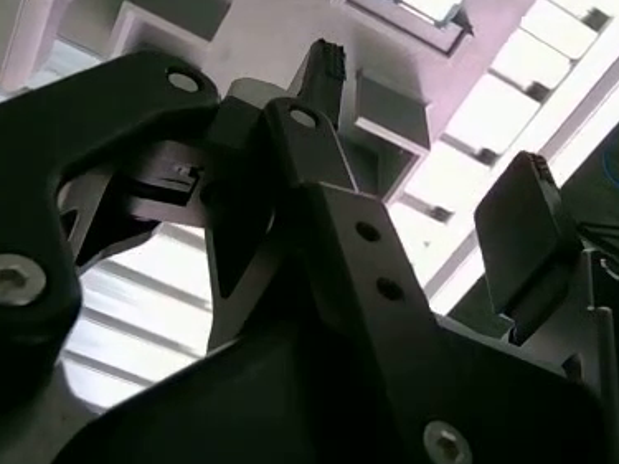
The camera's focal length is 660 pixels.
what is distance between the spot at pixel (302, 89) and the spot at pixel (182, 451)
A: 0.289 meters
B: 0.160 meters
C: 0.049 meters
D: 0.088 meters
D
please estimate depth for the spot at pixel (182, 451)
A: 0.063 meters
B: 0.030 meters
A
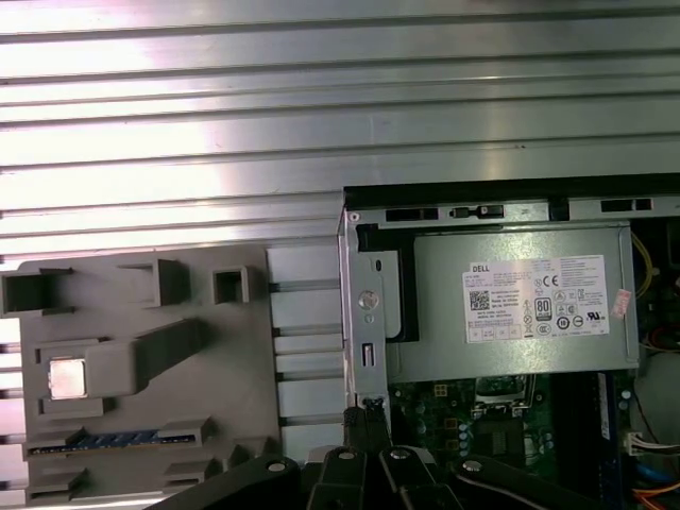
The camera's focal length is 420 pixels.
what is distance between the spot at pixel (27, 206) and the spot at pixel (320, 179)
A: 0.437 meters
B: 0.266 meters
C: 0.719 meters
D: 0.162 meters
B
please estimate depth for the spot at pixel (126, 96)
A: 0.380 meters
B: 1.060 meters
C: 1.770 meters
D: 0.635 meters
A
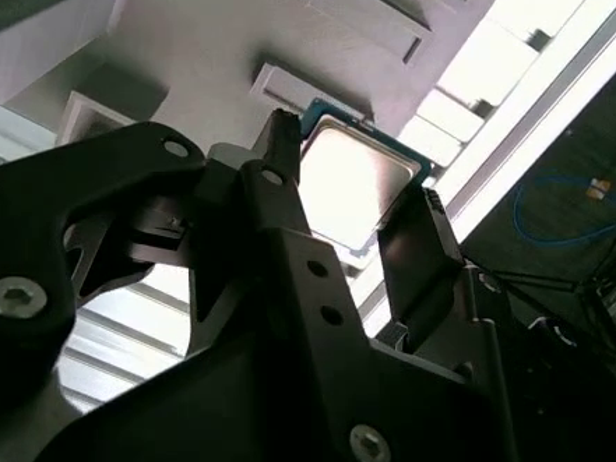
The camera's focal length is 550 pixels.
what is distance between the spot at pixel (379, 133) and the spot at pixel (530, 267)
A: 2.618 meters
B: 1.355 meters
B
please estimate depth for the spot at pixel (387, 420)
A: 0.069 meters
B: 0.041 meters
A
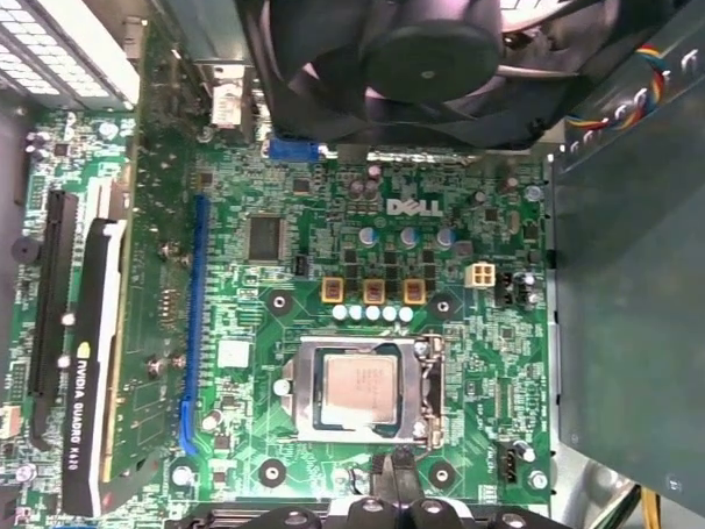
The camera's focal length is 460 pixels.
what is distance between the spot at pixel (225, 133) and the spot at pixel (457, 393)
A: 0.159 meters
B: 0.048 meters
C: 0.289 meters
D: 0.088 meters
A
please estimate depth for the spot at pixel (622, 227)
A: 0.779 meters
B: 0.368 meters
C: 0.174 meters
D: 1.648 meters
C
